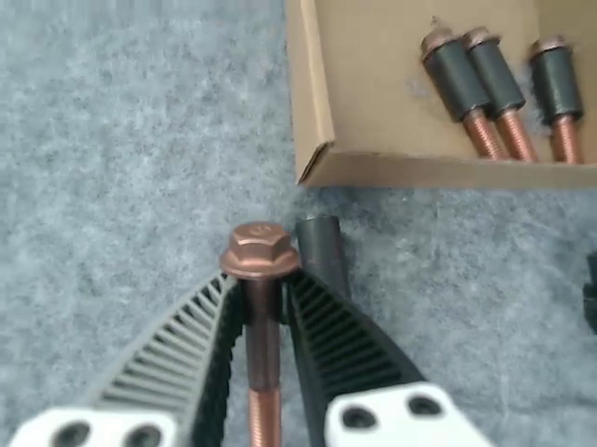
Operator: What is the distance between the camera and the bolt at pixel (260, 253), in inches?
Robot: It's about 4.7 inches away.
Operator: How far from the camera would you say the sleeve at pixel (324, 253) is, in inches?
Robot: I'd estimate 6.5 inches.
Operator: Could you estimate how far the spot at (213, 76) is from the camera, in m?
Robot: The spot at (213, 76) sits about 0.202 metres away.
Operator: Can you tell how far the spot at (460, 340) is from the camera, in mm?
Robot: It's about 178 millimetres away.
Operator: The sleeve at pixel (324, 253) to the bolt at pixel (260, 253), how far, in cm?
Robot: Around 5.0 centimetres, point to point.
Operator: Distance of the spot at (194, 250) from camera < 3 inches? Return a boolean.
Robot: false
